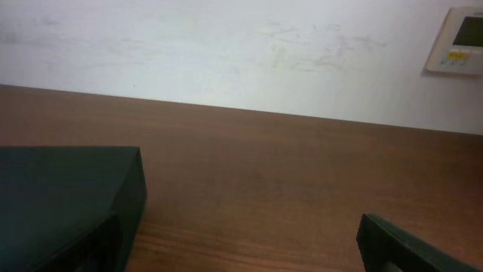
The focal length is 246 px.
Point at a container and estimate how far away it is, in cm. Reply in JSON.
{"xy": [61, 190], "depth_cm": 22.4}
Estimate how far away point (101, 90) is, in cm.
65.7
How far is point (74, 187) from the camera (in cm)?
22.9
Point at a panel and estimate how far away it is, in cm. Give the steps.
Position in the image: (460, 37)
Endpoints: (467, 17), (467, 46)
Size in pixels = 46 − 17 = 29 px
Actual size ≈ 5.5 cm
Depth = focal length × actual size ÷ size in pixels = 246 × 5.5 ÷ 29 = 46.7 cm
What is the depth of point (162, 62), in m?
0.602
